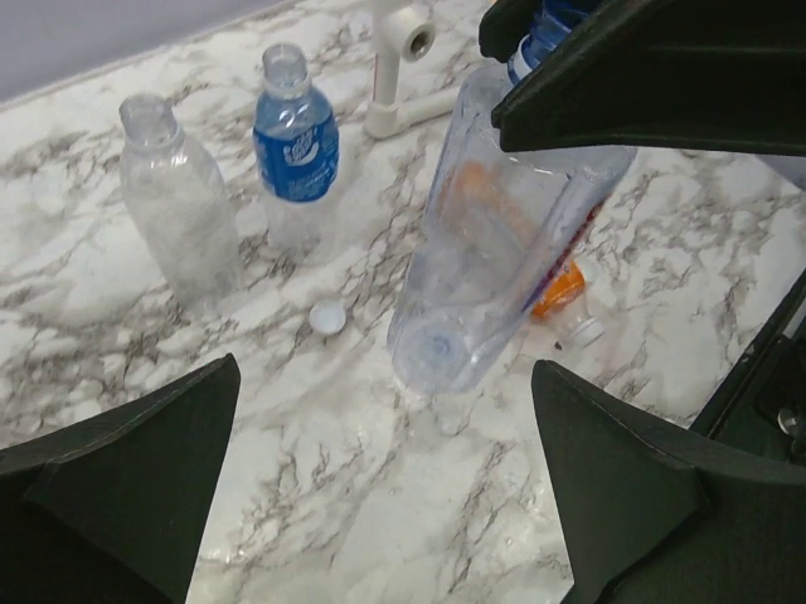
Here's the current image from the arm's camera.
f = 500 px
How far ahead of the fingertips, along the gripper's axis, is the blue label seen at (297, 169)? It's 23.0 centimeters.
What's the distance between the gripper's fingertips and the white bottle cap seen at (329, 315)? 32.2 centimeters.
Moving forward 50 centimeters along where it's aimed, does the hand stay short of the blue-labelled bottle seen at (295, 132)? no
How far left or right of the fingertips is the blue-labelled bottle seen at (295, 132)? That's 7.1 centimeters to the left.
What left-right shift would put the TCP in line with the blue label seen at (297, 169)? Roughly 7.3 centimeters to the left for the blue label seen at (297, 169).
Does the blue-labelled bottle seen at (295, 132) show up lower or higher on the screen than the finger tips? The blue-labelled bottle seen at (295, 132) is higher in the photo.
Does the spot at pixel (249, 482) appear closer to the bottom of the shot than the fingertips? Yes.
